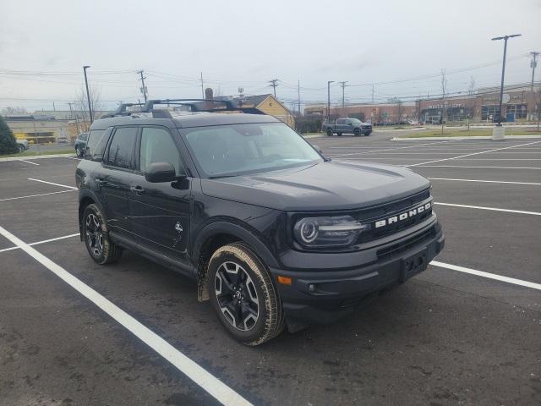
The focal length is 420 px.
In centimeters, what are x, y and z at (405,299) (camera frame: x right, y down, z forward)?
(130, 92, 407)

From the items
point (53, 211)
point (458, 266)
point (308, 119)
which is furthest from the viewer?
point (308, 119)

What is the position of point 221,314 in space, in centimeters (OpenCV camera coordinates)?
(-41, 93, 354)

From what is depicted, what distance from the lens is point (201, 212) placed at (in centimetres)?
353

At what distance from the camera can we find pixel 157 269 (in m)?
5.30

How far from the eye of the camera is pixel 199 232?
356 cm

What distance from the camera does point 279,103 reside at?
69.5 metres

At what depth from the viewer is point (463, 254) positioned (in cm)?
528

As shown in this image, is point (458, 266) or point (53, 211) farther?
point (53, 211)

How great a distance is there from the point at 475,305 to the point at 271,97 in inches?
2589

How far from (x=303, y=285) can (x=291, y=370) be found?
686 millimetres

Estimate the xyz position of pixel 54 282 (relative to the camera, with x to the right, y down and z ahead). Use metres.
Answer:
(-2.54, 0.93, 4.98)

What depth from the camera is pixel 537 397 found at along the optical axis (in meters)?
2.62

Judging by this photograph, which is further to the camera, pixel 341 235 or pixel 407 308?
pixel 407 308

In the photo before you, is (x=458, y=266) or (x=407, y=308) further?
(x=458, y=266)

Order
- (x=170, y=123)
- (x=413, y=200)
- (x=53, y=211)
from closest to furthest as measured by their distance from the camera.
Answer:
(x=413, y=200), (x=170, y=123), (x=53, y=211)

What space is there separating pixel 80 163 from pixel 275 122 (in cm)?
279

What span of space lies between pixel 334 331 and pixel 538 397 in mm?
1482

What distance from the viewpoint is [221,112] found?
5.66m

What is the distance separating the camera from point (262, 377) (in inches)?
117

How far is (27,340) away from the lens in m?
3.63

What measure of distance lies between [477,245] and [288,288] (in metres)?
3.72

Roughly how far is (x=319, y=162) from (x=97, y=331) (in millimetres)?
2633
